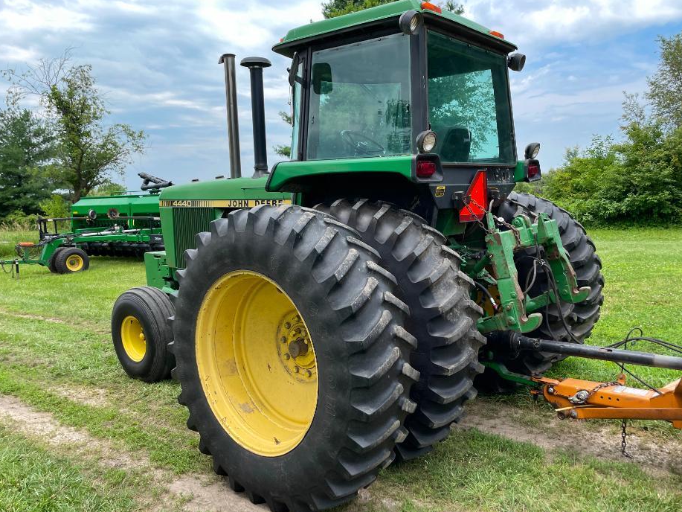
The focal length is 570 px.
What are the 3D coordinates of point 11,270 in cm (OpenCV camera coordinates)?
(-713, 31, 1236)

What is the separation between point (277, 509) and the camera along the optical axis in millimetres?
2699

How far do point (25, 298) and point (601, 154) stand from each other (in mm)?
21221

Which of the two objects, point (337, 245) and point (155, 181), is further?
point (155, 181)

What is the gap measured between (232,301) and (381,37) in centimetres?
169

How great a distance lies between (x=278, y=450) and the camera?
2.74 metres

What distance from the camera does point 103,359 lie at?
5261 millimetres

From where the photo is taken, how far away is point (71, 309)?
7526 millimetres

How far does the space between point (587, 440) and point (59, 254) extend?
37.9 feet

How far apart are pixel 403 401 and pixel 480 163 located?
5.83 feet

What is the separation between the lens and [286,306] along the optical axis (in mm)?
3166

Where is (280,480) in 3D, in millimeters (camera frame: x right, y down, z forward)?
(-277, 1034, 2628)

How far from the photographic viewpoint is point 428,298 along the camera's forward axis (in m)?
2.66

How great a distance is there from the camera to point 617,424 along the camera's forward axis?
3.52 metres

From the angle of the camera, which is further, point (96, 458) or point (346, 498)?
point (96, 458)

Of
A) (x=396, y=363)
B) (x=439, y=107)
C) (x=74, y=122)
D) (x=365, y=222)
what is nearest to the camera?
(x=396, y=363)

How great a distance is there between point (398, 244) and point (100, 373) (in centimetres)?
331

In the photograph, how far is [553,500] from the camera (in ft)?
8.73

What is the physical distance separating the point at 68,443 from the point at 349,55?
2.90m

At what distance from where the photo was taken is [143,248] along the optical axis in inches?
535

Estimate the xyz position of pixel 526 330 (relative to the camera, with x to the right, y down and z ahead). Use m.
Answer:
(1.06, 0.43, 3.23)

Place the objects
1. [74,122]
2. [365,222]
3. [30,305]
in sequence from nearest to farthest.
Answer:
[365,222]
[30,305]
[74,122]
